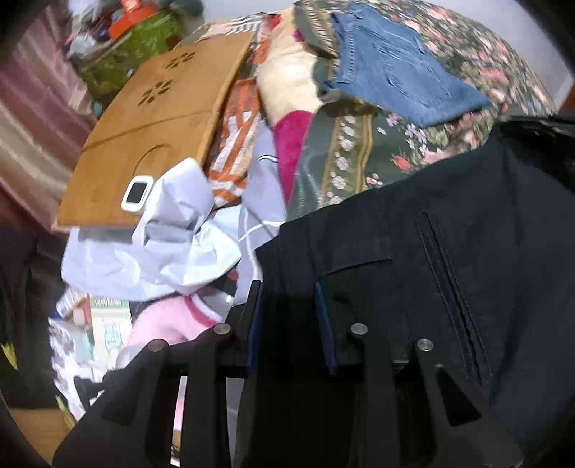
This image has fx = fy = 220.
Input: what depth is the surface at column 118, row 243 at
a. 510 millimeters b. 287 millimeters
Output: b.
Input: what depth is the surface at column 236, row 323 at
a. 82 millimeters b. 155 millimeters
Output: a.
Input: what depth is the surface at column 114, row 125 at
a. 284 millimeters b. 1217 millimeters c. 588 millimeters
Output: a.
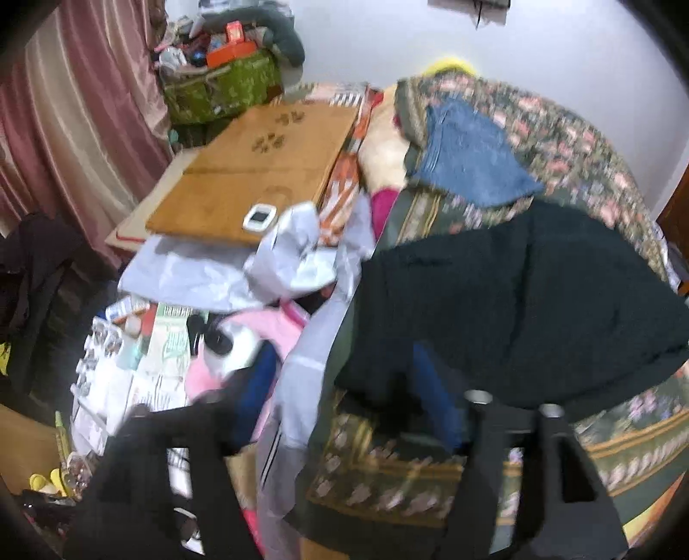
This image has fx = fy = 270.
Input: what depth is the surface at column 296, row 105 at
a. 1337 millimeters b. 635 millimeters c. 302 millimeters
Output: b.
Input: what depth is the surface at column 167, row 445 at
a. 33 millimeters b. 22 millimeters c. 52 millimeters
Output: c.
Input: what depth is the surface at column 412, row 126 at
a. 918 millimeters b. 479 millimeters
Output: b.
